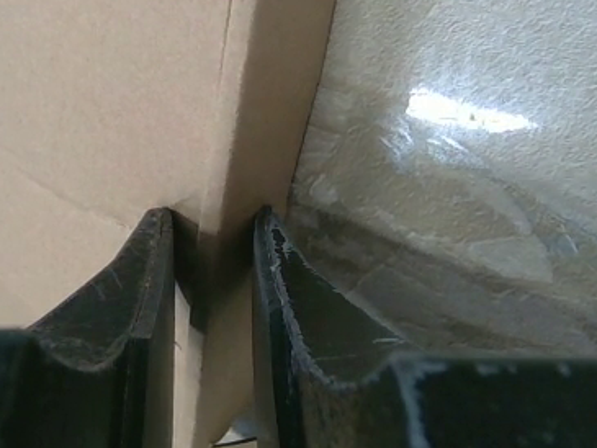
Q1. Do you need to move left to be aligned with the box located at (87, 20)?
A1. yep

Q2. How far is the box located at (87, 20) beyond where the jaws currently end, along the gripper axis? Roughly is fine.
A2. roughly 3 cm

